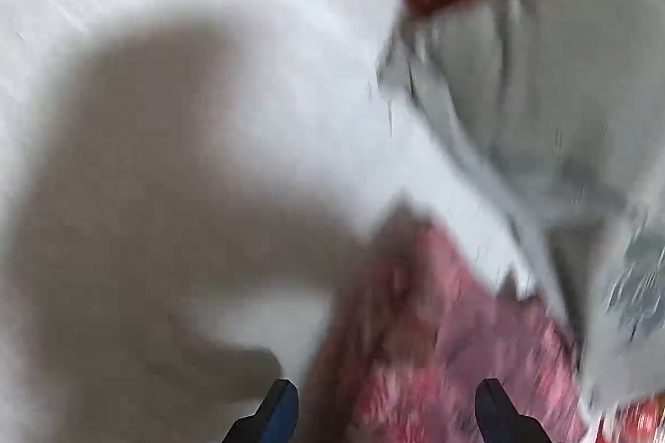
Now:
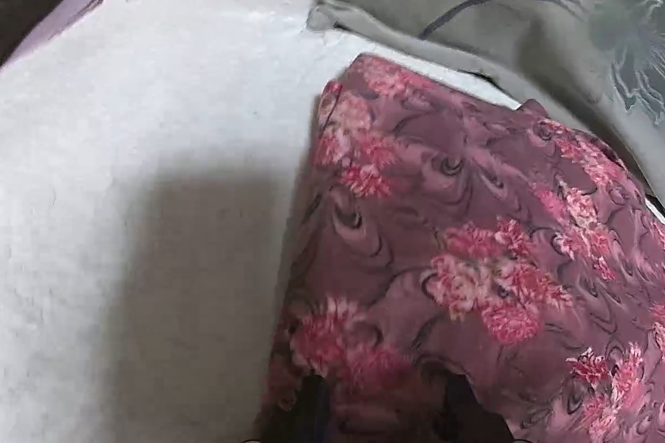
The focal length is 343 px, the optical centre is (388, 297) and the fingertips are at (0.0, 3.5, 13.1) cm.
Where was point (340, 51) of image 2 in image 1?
[400, 152]
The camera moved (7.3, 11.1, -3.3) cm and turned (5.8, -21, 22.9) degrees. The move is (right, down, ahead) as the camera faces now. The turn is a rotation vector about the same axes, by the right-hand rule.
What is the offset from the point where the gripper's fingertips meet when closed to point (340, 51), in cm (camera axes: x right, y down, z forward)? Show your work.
Match in image 1: (400, 152)
Lens distortion: large, but it mostly cancels out here
Corrected for the turn = (400, 152) rotated by (-5.8, 21, -22.9) degrees = (473, 166)
Disparity in x = 473 − 340 = 133 px
Pixels from centre = 473 − 388 = 85 px
Depth = (focal length × move right − pixels from centre × move ahead) / disparity = (343 × 7.3 − 85 × (-3.3)) / 133 = (2503.9 − (-280.5)) / 133 = 2784.4 / 133 = 20.9 cm
Right of the camera ≈ -3.6 cm
Down from the camera ≈ -18.7 cm
From the fingertips = (right, down, depth) − fingertips = (-3.6, -18.7, 20.9) − (0.0, 3.5, 13.1) = (-3.6, -22.2, 7.8) cm
Would closing now pinch that exact spot? no
